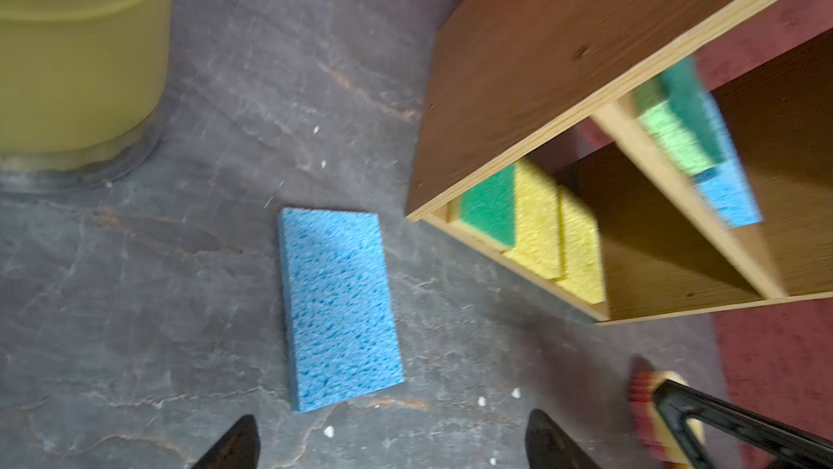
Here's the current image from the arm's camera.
Does the width of the blue sponge at 338,311 exceed 0.03 m?
Yes

Work out how far the green sponge at 483,208 is from the camera's viewpoint. Report lengths in m.
Roughly 0.308 m

The blue sponge at 338,311 is how far from the camera (m)?
Roughly 0.227 m

